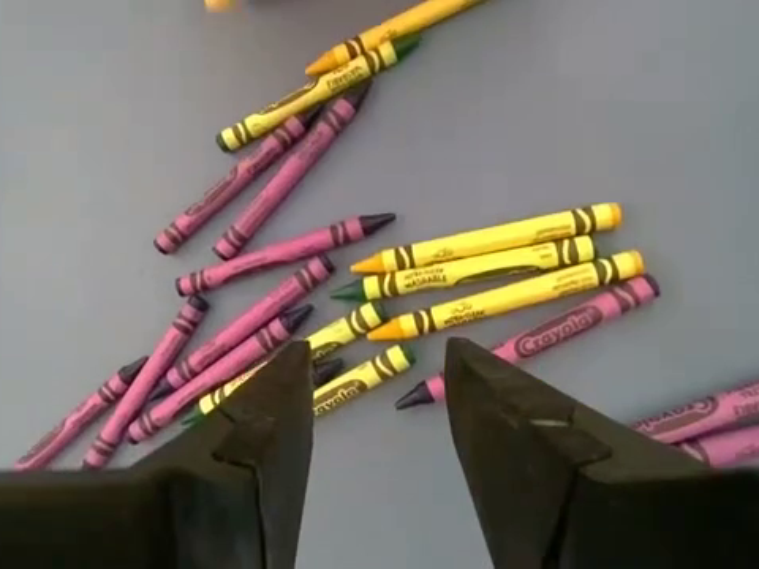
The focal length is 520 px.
### what correction lines the end effector up with the pink crayon seen at (339, 113)? horizontal and vertical
(in centimetres)
Left 0.6 cm / up 4.7 cm

### L/R offset to the yellow-orange crayon seen at (391, 52) from the tips (centimetres)?
Right 1.4 cm

### How far must the fingertips go to be at the yellow crayon seen at (568, 282) (centimetres)?
9.1 cm

### Question for the scene: gripper goes 9 cm ahead in its facing direction — is the yellow-orange crayon seen at (391, 52) still beyond it? Reply YES or NO.
YES

